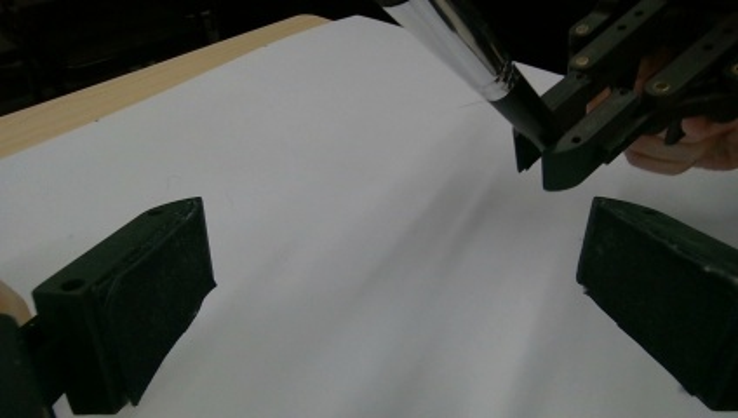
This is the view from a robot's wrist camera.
Is the surface at <399, 316> nearer to the camera than the surface at <117, 361>, or the other way round?
A) the surface at <399, 316>
B) the surface at <117, 361>
B)

Is the surface at <422, 84> in excess of 27 inches from the lens?
A) Yes
B) No
B)

If I'm looking through this camera, how far away is the surface at <437, 288>?
A) 28.5 inches
B) 51.0 inches
C) 8.9 inches
D) 15.9 inches
C)

What's the as-the-crow-flies distance from the surface at <216, 227> to the surface at <422, 84>?
A) 17.8 inches
B) 11.0 inches
B)

I'd like the distance from the camera to the surface at <390, 47>.
A) 19.2 inches
B) 36.0 inches
A)

Which one is more in the foreground, the surface at <651, 197> or the surface at <216, 227>?
A) the surface at <651, 197>
B) the surface at <216, 227>
B)

